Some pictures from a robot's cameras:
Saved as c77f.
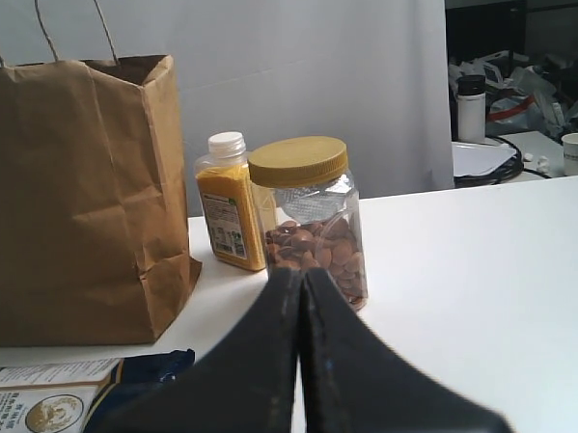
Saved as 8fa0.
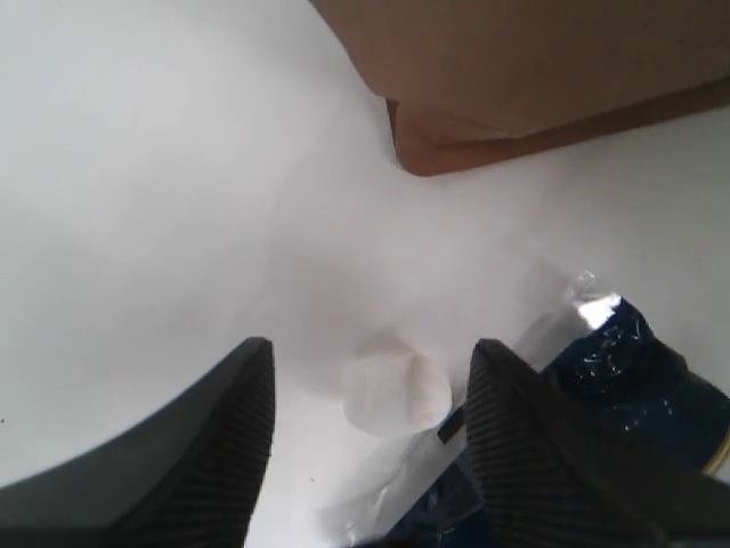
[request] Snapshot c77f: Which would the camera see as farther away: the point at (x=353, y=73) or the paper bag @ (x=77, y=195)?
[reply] the point at (x=353, y=73)
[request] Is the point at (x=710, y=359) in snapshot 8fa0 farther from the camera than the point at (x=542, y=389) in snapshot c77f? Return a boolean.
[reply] false
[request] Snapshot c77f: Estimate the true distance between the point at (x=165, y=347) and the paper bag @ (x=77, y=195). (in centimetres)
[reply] 16.3 cm
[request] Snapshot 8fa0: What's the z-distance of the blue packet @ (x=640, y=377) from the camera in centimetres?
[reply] 13.2 cm
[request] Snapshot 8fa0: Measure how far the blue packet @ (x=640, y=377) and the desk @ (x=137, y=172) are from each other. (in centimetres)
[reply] 16.6 cm
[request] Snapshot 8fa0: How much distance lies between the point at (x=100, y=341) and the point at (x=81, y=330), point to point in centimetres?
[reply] 0.9 cm
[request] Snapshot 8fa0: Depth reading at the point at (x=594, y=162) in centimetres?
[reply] 15.8 cm
